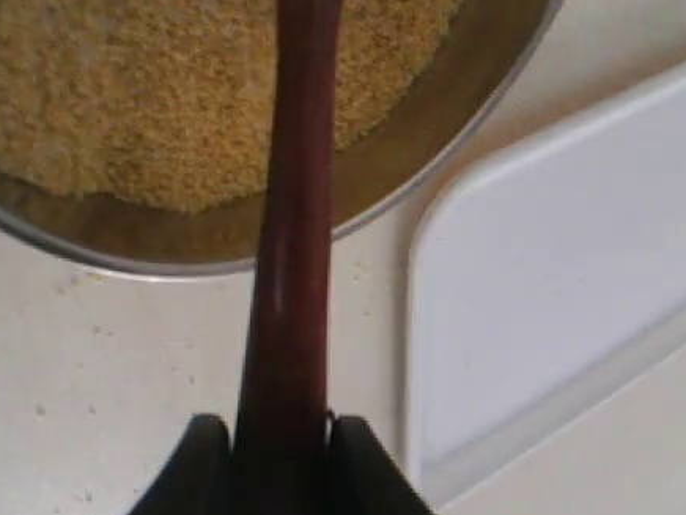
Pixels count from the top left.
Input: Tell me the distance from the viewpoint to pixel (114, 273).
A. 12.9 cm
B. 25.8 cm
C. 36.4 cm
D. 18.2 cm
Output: A.
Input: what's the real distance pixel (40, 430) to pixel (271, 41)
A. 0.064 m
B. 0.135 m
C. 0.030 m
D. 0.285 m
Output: B.
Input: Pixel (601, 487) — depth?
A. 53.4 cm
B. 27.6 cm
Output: A.
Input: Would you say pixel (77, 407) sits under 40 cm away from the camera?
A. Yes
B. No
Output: A.
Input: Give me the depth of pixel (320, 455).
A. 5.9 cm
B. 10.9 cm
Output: B.
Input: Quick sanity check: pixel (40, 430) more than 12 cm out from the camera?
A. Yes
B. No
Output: A.
